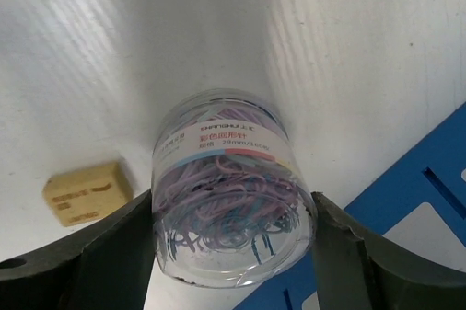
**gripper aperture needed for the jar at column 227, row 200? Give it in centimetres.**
Looks like 5.2 centimeters.

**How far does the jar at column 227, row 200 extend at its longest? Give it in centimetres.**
I'd put the jar at column 227, row 200 at 7.8 centimeters.

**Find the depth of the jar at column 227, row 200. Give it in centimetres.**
Approximately 11.3 centimeters.

